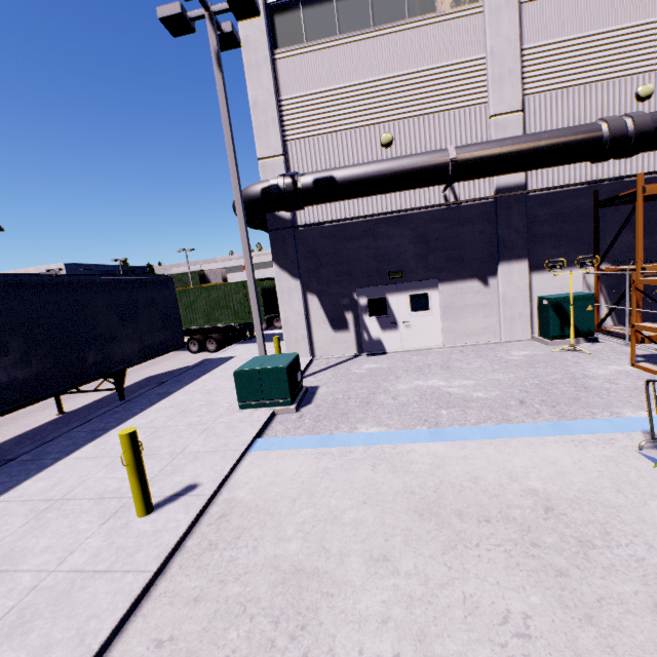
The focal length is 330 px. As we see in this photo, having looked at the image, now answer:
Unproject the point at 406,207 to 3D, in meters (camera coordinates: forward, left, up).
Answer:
(11.70, -2.76, 4.29)

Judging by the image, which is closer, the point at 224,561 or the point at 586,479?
the point at 224,561

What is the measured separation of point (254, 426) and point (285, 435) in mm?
766

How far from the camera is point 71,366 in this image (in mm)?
8188

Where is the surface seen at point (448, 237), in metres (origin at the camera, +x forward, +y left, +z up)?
(11.67, -4.25, 3.23)

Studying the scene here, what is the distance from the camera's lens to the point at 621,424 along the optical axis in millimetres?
5383

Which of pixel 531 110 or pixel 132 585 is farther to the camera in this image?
pixel 531 110

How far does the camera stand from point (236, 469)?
548cm

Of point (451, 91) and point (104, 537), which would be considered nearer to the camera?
point (104, 537)

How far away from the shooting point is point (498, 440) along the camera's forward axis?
17.6 ft

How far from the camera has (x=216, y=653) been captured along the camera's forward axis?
8.86 feet

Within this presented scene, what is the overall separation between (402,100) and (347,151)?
2430mm

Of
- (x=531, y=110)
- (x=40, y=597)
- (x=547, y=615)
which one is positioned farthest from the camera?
(x=531, y=110)

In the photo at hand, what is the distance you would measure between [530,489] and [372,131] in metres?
11.5

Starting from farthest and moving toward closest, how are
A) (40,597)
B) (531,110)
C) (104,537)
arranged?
1. (531,110)
2. (104,537)
3. (40,597)

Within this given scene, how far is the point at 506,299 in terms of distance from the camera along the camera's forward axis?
455 inches

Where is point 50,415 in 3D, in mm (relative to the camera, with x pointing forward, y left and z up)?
(10344, 8744, -2731)

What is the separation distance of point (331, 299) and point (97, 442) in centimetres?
829

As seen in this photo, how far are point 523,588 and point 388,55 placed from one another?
14038 millimetres

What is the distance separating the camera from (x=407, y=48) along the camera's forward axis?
1092cm

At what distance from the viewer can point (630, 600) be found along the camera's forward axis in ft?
8.90

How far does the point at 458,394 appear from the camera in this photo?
7590mm

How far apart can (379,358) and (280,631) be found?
30.7 ft
